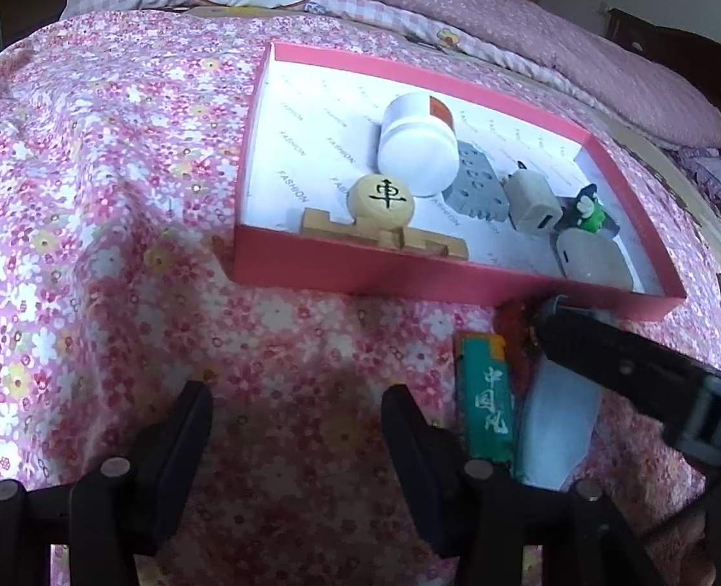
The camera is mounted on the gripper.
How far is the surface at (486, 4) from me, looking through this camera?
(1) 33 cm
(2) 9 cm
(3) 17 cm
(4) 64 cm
4

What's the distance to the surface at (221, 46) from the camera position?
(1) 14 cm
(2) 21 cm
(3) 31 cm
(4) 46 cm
3

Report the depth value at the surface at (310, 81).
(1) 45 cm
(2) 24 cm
2

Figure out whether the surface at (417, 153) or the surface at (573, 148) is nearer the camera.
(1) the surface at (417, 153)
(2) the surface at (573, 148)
1

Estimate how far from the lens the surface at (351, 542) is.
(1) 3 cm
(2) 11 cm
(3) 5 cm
2

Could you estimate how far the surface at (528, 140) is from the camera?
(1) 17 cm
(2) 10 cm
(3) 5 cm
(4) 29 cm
4

